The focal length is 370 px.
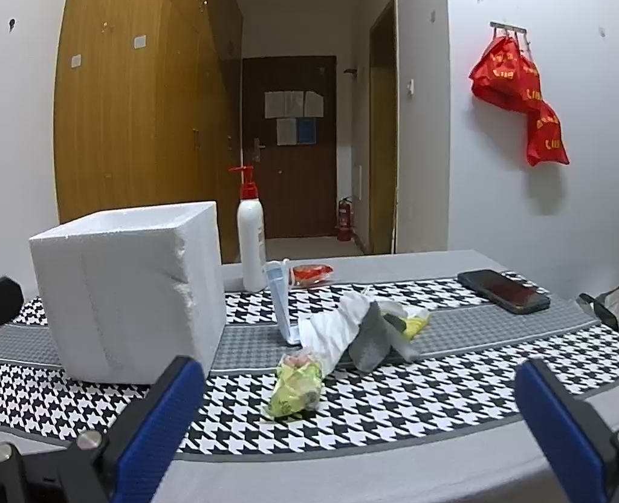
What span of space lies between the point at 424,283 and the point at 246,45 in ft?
12.98

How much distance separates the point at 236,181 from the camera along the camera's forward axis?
12.175 feet

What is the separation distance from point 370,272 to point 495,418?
413 mm

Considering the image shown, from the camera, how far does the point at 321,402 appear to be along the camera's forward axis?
0.32 metres

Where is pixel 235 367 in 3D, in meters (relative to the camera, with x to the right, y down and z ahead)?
(-0.082, 0.124, 0.381)

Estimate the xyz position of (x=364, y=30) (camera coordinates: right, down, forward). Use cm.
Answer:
(44.7, -202.7, 293.8)

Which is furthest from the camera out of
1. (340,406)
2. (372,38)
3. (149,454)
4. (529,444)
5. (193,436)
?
(372,38)

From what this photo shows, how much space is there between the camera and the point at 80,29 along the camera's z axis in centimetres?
130.8

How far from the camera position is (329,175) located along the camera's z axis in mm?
4068

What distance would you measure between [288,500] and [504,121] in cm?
165.2

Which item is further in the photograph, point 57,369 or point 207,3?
point 207,3

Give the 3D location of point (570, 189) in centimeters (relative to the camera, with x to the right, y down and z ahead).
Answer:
(128.6, -31.6, 149.0)

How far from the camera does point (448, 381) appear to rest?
0.33 meters

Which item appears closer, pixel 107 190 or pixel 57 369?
pixel 57 369

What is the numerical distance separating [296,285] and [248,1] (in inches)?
145.95

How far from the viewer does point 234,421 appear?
296mm

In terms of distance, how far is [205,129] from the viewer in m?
2.39

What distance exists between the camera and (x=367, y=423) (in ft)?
0.94

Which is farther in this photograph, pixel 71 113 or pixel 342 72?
pixel 342 72

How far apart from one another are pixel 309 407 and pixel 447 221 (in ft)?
4.54

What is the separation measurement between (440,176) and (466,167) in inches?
5.63

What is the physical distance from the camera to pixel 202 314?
36.3 cm

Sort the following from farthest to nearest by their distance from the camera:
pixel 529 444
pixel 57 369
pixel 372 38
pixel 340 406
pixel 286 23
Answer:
1. pixel 286 23
2. pixel 372 38
3. pixel 57 369
4. pixel 340 406
5. pixel 529 444
